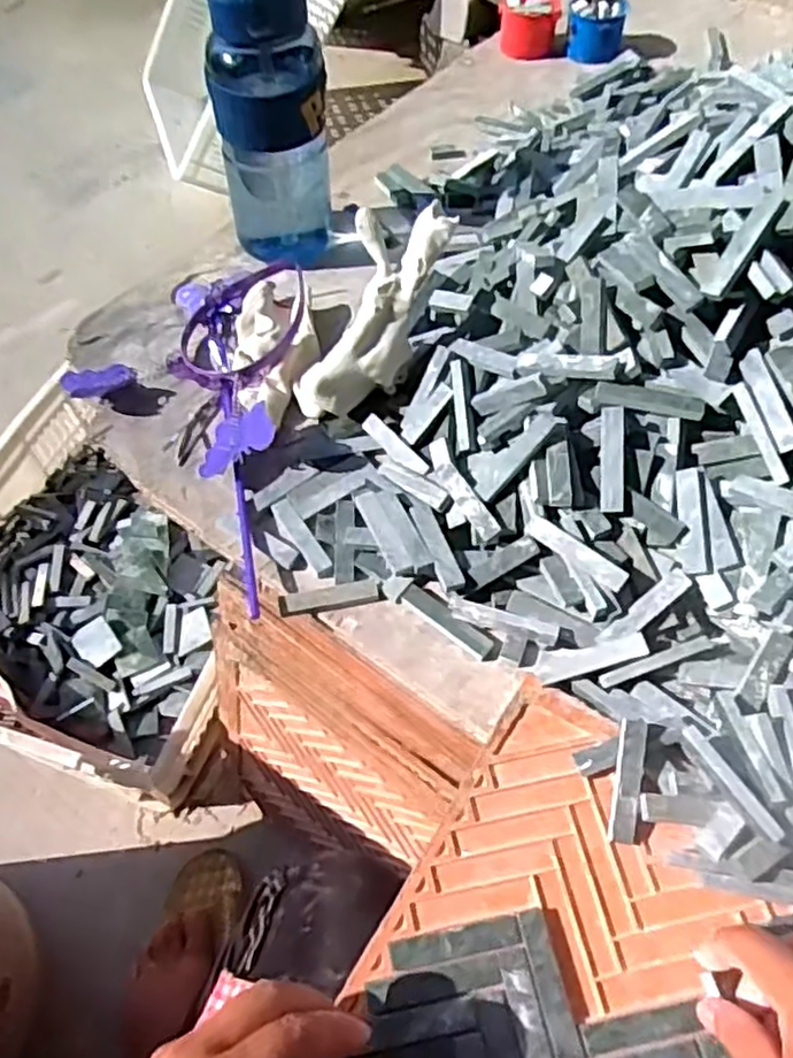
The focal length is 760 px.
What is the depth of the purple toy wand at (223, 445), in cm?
54.7
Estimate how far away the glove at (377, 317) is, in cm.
51.7
